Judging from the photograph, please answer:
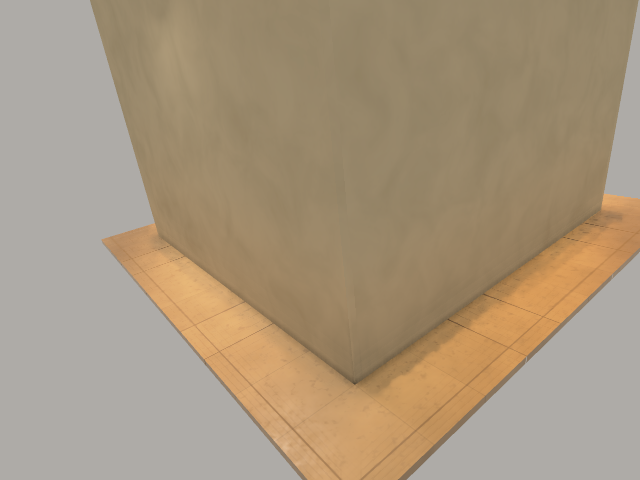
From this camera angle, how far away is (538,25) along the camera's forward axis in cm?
234.0

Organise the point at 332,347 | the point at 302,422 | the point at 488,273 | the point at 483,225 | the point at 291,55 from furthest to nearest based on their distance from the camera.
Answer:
the point at 488,273 → the point at 483,225 → the point at 332,347 → the point at 302,422 → the point at 291,55

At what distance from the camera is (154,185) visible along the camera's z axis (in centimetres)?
393.0

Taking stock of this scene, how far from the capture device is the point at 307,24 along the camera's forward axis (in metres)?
1.496

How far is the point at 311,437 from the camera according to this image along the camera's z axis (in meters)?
1.845

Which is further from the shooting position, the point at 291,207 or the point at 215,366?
the point at 215,366

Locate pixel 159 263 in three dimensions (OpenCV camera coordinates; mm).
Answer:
(-1517, 222, 3809)

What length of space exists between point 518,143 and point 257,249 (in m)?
1.773

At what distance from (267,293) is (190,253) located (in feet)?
4.640

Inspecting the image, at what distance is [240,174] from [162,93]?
43.94 inches

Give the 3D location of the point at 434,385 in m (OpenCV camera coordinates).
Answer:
(0.583, 0.741, 2.052)

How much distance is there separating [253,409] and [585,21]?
319.5 cm

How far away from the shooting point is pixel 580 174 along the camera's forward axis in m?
3.299

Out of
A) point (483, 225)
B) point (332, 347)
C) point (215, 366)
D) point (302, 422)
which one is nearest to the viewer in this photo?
point (302, 422)

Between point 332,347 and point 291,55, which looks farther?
point 332,347

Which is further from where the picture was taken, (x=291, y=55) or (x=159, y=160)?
(x=159, y=160)

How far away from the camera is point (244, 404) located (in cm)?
207.3

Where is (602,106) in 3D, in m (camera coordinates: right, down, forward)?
(2.262, -1.069, 3.227)

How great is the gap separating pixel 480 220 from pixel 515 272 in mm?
747

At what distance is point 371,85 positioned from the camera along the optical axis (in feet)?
5.466

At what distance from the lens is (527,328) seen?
237.8 centimetres

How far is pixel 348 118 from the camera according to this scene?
1.634 metres

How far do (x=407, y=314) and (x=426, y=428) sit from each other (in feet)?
2.010
